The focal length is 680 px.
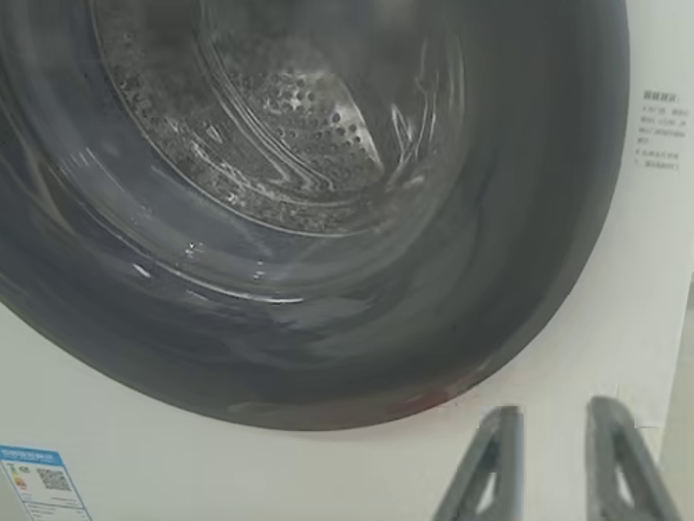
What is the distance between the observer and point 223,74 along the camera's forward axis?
0.52 meters

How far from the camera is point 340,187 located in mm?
522

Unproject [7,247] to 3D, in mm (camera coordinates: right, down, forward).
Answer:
(-218, -5, 538)

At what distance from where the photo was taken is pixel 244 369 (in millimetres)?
552

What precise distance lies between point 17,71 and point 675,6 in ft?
1.35

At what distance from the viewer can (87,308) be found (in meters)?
0.56

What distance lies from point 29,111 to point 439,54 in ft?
0.90

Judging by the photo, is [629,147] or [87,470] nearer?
[629,147]

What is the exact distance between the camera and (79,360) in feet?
1.92

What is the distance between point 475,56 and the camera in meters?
0.40

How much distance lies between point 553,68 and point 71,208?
0.35 m

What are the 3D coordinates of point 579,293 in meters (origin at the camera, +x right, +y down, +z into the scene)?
(0.161, 0.020, 0.468)

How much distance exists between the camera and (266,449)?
626 millimetres

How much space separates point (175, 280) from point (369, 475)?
22.5 centimetres

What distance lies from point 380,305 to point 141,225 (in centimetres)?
17.7

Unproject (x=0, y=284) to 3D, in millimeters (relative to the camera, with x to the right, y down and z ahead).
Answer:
(-230, 21, 554)

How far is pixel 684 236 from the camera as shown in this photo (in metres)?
0.42

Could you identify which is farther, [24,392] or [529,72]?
[24,392]

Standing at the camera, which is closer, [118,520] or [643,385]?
[643,385]

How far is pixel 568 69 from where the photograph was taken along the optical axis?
14.14 inches

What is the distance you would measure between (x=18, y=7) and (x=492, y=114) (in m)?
0.30
